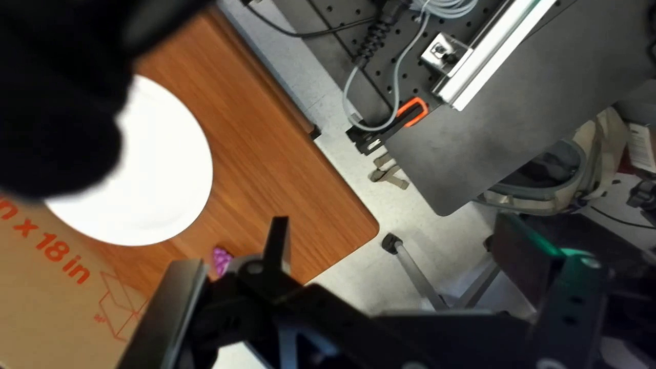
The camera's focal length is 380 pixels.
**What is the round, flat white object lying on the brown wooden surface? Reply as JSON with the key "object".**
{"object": "plate"}

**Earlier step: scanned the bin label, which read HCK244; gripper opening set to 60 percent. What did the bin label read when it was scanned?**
HCK244

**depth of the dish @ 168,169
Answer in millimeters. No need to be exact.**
477 mm

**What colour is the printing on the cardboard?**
The printing on the cardboard is red.

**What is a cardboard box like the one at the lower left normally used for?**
Packing, shipping or storing things

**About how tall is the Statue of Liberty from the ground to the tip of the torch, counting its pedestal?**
It is about 93 metres tall, counting its pedestal.

